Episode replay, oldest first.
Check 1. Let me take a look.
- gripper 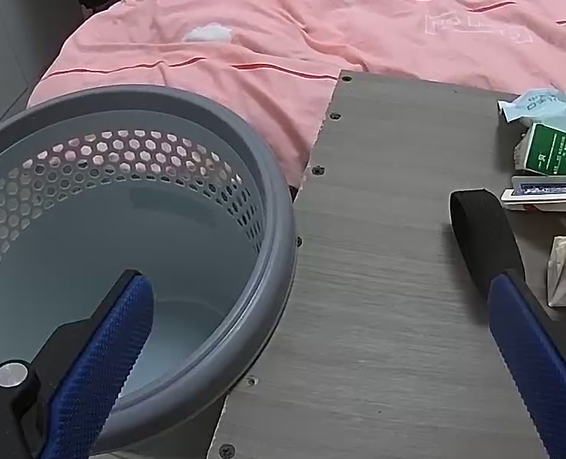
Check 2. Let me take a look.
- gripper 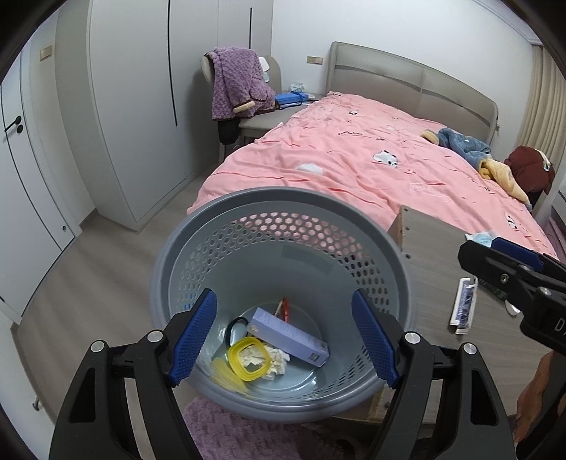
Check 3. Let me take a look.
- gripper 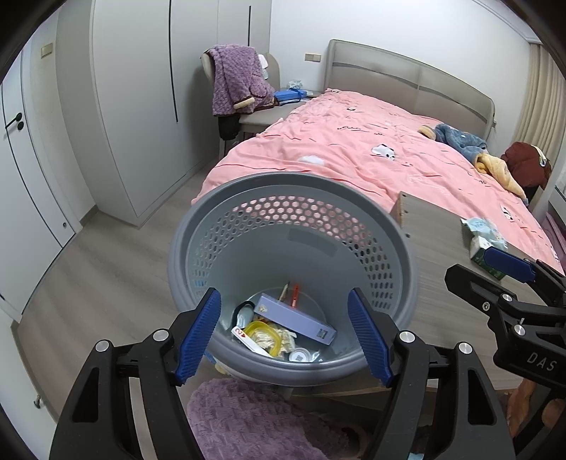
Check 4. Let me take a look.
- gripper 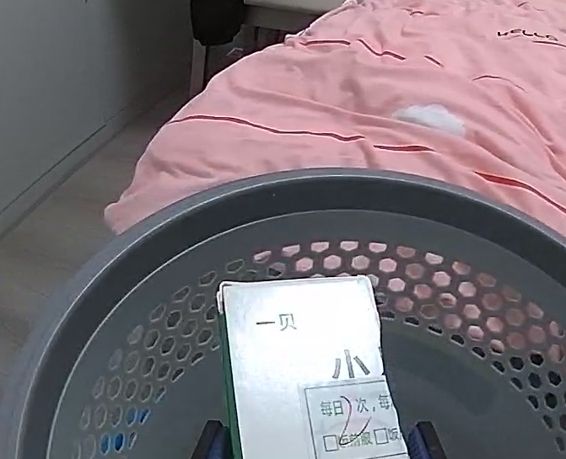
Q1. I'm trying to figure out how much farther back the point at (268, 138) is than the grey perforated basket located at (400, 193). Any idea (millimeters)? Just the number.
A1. 282

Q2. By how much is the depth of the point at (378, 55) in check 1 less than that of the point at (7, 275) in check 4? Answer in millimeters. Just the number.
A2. 567

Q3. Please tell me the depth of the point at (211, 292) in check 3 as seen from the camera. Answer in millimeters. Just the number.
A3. 108

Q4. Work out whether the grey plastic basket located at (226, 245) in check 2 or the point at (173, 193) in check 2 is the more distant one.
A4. point at (173, 193) in check 2

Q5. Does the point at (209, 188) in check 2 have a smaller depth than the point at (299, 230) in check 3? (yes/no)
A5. no

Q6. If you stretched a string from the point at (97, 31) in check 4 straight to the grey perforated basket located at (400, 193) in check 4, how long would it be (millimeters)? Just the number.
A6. 1282

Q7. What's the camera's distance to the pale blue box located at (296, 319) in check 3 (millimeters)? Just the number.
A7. 357

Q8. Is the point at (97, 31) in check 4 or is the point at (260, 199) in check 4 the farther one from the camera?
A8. point at (97, 31) in check 4

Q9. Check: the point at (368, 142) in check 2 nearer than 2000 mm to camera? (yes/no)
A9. yes

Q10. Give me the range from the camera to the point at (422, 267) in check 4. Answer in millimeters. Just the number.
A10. 256

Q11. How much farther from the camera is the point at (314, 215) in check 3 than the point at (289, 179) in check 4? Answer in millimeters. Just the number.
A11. 101

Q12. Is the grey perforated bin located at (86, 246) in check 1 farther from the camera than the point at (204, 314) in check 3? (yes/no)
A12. yes

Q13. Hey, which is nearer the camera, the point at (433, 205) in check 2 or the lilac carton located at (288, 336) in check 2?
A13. lilac carton located at (288, 336) in check 2

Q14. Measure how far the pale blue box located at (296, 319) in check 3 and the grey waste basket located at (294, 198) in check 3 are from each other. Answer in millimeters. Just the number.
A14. 200

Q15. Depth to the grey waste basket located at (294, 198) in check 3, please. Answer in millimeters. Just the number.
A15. 321

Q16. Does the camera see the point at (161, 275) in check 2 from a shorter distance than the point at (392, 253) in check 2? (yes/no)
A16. yes

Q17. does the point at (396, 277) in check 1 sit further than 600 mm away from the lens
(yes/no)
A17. no

